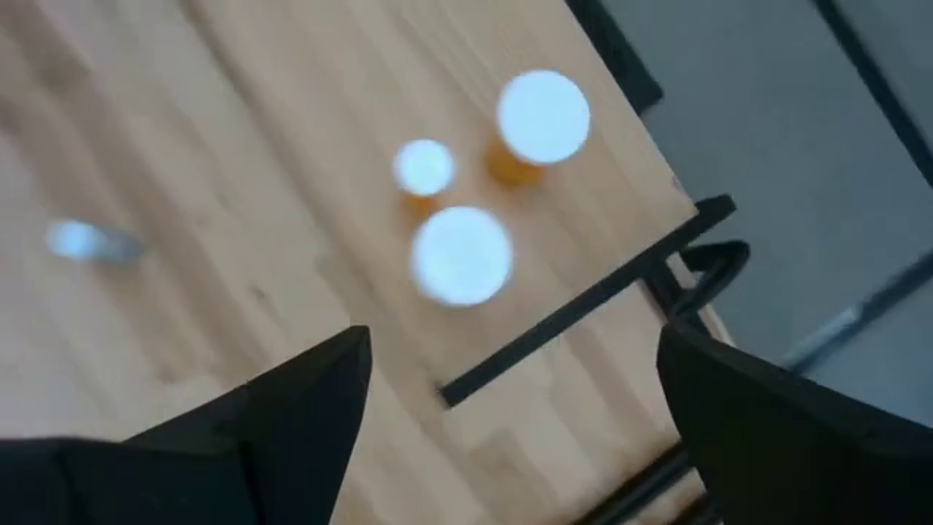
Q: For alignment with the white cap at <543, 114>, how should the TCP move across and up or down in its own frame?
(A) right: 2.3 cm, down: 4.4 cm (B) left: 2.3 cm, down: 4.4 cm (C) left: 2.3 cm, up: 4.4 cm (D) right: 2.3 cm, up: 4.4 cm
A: (D) right: 2.3 cm, up: 4.4 cm
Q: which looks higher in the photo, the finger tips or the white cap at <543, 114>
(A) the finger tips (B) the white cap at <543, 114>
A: (B) the white cap at <543, 114>
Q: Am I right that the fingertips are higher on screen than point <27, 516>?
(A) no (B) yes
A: (B) yes
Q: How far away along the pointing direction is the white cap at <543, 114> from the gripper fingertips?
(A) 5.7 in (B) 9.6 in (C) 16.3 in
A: (A) 5.7 in
